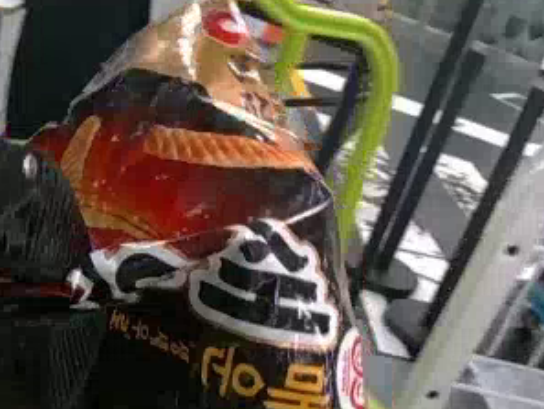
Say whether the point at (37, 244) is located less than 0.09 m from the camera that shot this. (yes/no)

No.

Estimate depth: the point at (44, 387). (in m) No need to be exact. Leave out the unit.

0.16

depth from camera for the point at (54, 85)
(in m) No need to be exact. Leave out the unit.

1.61

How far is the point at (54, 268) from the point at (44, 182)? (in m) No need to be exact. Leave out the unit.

0.02

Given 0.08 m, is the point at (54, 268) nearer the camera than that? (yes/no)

No.

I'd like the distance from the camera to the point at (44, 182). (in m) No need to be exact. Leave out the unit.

0.16

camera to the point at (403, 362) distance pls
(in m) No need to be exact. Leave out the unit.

2.23

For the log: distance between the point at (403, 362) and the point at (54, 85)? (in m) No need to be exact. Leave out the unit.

1.31

